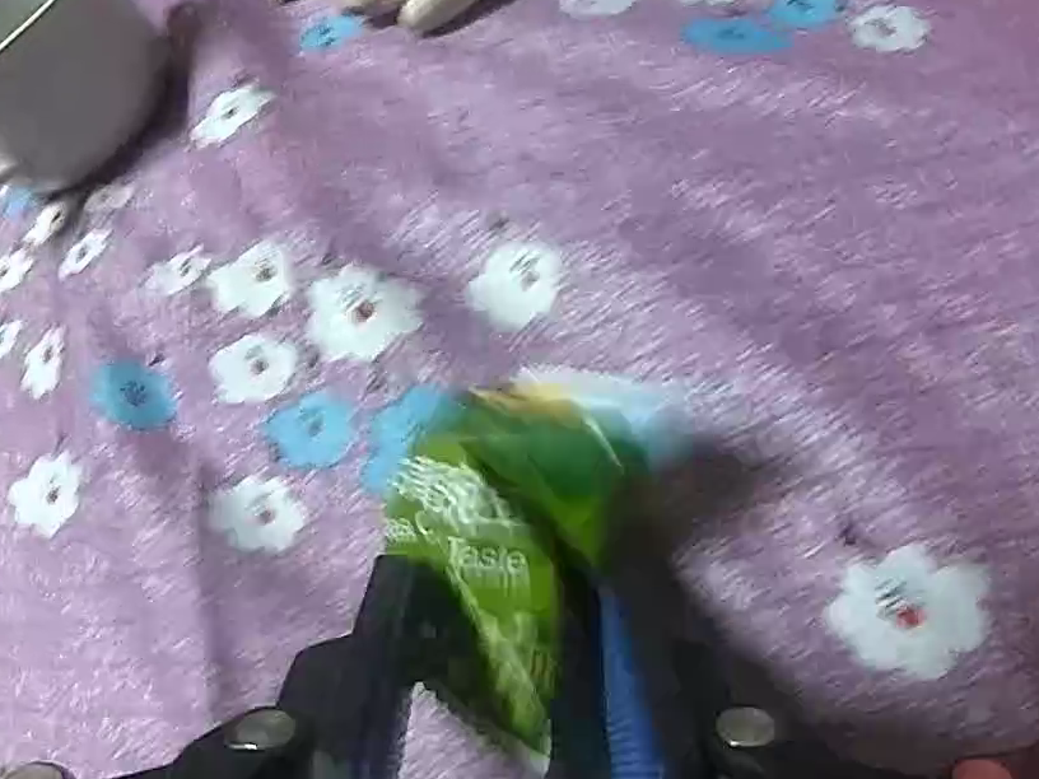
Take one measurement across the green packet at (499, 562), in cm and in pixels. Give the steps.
Actual size ≈ 2.9 cm
Edges: (386, 525), (567, 585)
Size in the image = sqrt((567 - 386)^2 + (585 - 525)^2) = 191 px
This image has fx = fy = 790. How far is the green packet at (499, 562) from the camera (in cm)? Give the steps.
Depth = focal length * actual size / size in the image = 790 * 2.9 / 191 = 12.0 cm
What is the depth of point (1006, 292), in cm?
13.2
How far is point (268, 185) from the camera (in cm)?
19.8
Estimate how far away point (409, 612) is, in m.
0.105
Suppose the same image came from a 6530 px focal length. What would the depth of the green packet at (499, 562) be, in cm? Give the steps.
Depth = focal length * actual size / size in the image = 6530 * 2.9 / 191 = 99.1 cm
